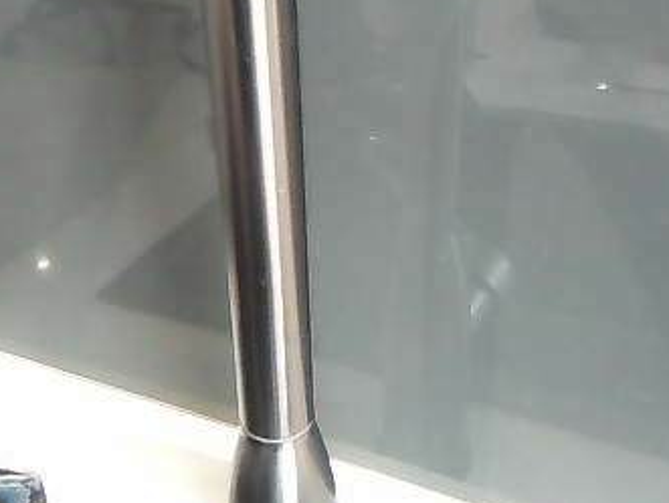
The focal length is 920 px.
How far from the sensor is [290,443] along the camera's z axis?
29.8 centimetres

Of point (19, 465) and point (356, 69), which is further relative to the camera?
point (19, 465)

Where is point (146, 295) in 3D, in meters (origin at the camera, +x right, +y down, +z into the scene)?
(-0.083, 0.020, 0.410)

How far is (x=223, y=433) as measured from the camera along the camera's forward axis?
430 mm

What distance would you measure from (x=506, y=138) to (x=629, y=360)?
90mm

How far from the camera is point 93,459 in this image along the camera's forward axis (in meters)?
0.438

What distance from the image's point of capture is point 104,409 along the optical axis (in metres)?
0.450

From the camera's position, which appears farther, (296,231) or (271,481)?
(271,481)

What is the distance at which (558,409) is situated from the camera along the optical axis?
33.9 cm

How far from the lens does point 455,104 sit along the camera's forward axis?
0.296m

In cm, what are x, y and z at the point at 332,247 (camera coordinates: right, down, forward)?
(-0.1, -0.2, 34.6)

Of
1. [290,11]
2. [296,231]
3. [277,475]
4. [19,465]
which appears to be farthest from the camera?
[19,465]

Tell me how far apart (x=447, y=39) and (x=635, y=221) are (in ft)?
0.271

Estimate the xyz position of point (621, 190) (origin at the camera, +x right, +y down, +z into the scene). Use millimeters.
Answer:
(90, -19, 286)

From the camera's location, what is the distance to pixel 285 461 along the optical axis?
301 millimetres

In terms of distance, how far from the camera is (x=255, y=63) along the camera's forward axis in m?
0.230

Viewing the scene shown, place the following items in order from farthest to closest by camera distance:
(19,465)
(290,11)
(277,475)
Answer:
(19,465) → (277,475) → (290,11)

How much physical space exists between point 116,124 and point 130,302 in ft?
0.292

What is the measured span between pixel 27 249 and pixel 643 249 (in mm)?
278

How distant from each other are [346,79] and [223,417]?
19.0cm

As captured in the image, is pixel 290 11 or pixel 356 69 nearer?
pixel 290 11

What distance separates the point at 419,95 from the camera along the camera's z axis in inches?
11.80
